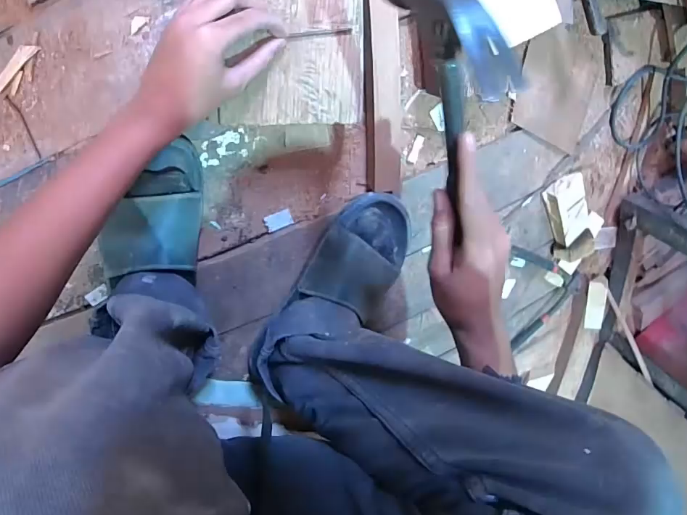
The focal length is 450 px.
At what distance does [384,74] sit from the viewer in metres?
0.424

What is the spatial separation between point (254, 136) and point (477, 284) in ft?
0.879

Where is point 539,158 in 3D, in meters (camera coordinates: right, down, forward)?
(0.286, -0.130, 0.582)

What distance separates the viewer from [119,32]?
0.344m

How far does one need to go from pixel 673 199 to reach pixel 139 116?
882mm

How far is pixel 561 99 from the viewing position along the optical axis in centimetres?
54.3

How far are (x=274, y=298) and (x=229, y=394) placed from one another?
15.6 centimetres

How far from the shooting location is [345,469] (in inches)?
11.96

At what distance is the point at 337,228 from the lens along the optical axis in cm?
49.8

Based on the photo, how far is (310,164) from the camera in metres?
0.478

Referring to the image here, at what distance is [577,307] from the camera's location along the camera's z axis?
785 millimetres

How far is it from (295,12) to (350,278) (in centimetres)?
28.0

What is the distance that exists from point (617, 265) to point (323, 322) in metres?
0.607

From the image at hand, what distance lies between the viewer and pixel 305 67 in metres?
0.364

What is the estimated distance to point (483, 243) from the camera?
311 millimetres

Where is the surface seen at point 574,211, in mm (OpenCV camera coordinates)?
(366, -59, 630)

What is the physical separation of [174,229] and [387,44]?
0.926ft

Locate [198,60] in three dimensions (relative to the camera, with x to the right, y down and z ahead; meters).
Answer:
(-0.098, -0.137, 0.276)
